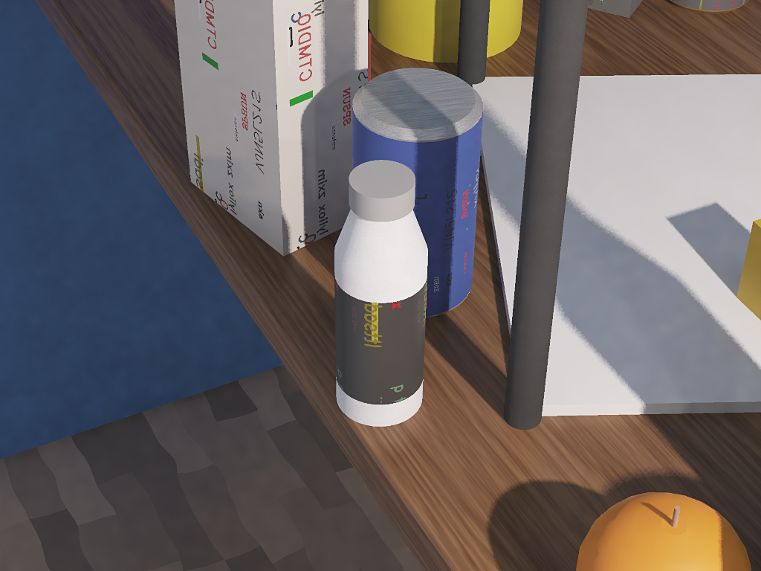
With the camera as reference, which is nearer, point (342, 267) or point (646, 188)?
point (342, 267)

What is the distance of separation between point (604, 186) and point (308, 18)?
22.6cm

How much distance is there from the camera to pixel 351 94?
78.6cm

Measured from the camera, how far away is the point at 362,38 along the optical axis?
769 mm

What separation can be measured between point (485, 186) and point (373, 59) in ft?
0.541

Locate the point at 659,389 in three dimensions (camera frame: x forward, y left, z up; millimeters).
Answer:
(725, -141, -53)

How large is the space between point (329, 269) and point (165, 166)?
0.152 m

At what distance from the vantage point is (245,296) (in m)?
0.818

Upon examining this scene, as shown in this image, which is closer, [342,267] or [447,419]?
[342,267]

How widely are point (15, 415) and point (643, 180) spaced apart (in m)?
1.123

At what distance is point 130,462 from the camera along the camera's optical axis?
1.814 meters

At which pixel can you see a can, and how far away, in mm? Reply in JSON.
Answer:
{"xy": [440, 159], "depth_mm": 708}

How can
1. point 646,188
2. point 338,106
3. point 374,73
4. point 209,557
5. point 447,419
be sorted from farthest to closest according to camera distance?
point 209,557
point 374,73
point 646,188
point 338,106
point 447,419

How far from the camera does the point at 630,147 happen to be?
894 millimetres

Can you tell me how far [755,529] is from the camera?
0.664m

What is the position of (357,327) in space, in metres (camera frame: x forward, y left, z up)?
(0.676, 0.011, -0.020)

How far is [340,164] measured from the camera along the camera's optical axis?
0.809 m

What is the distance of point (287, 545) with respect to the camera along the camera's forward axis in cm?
171.3
